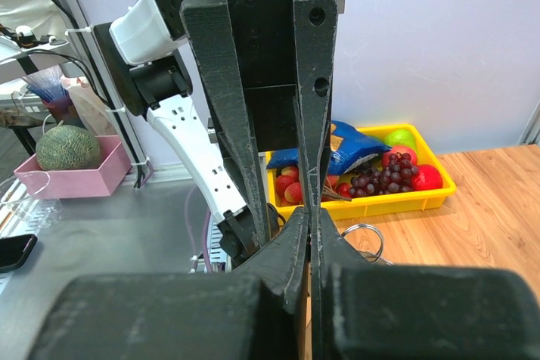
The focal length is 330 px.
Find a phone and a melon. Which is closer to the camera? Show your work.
Phone: pixel (11, 248), depth ≈ 59.7 cm
Melon: pixel (69, 150), depth ≈ 67.5 cm
Depths: 59.7 < 67.5
Answer: phone
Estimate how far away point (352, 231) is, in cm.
64.3
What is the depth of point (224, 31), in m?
0.144
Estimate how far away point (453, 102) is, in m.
0.798
